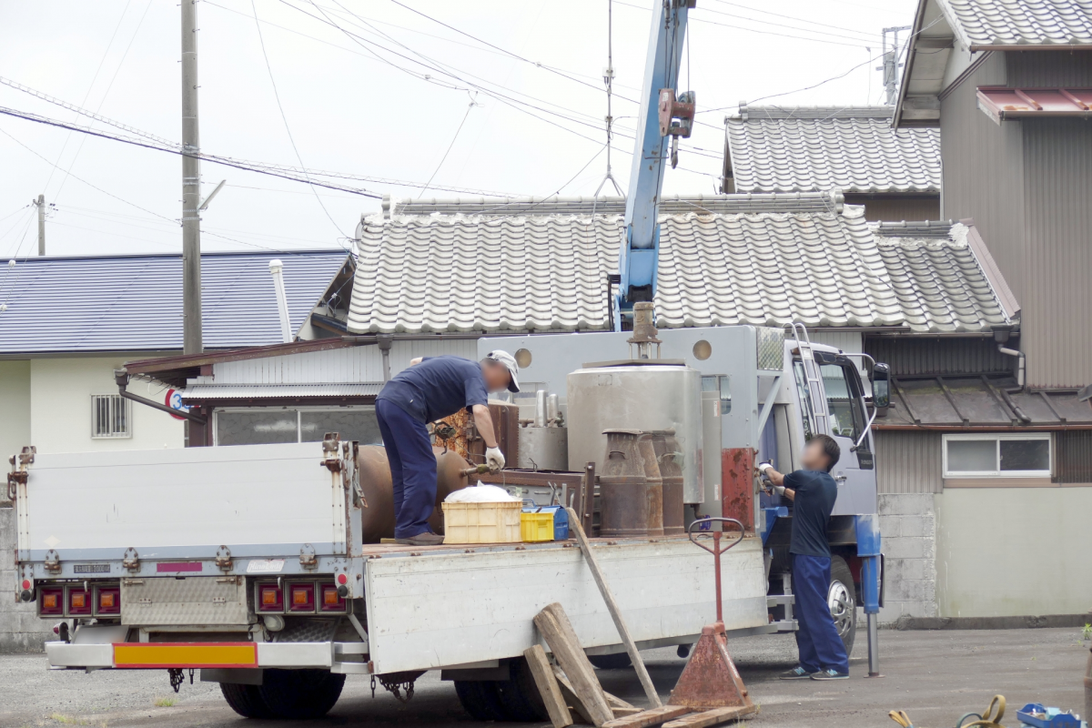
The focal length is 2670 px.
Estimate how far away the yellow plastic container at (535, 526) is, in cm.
1620.3
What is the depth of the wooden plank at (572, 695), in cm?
1538.3
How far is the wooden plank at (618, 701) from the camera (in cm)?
1578.9
